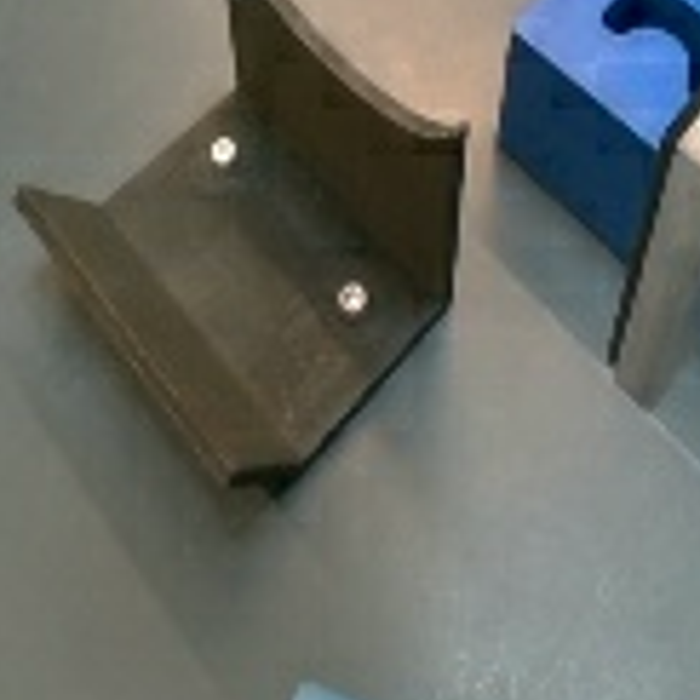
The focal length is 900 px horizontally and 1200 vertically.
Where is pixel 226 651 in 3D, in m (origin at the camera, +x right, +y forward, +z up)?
(-0.039, 0.291, -0.072)

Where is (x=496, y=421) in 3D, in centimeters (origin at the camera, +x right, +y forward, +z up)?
(5.3, 32.2, -1.9)

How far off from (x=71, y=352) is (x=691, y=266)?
0.270 metres

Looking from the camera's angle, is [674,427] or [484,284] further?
[484,284]

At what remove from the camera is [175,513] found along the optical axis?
311 mm

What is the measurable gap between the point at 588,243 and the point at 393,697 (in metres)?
0.156

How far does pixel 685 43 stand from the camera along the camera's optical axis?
34.6cm

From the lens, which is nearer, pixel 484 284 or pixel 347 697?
pixel 347 697

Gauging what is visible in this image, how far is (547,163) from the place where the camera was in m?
0.355

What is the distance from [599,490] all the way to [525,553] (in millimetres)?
33

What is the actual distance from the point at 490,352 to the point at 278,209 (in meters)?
0.093

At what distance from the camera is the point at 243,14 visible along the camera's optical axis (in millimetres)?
346

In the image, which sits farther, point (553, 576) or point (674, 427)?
point (674, 427)

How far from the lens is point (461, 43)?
40.1cm

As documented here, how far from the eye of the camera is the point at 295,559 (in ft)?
0.995

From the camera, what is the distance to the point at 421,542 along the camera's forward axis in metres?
0.304

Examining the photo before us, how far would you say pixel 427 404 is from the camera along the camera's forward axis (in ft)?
1.068
